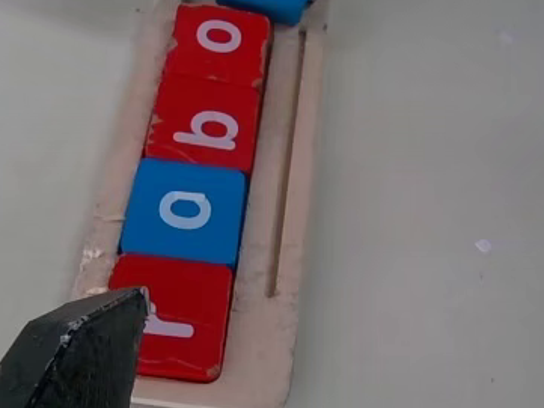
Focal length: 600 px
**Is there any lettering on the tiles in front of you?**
Yes, the tiles have white lettering on them.

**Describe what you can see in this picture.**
Red and blue tiles with white letters sit in a row in a worn wooden holder on a pale surface, with a dark gripper finger at the lower left.

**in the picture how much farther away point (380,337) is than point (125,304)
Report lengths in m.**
0.066 metres.

